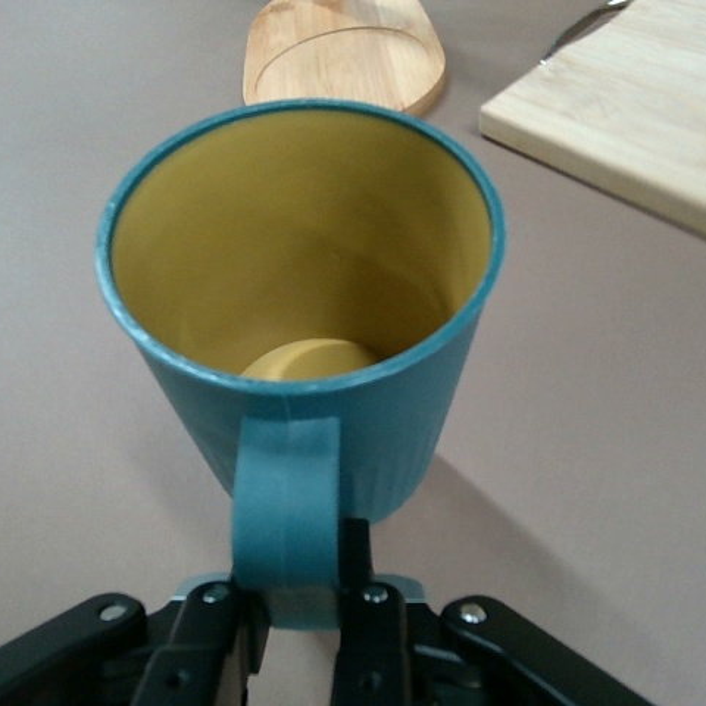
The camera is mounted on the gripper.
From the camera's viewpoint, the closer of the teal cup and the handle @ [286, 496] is the handle.
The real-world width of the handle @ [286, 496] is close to 18mm.
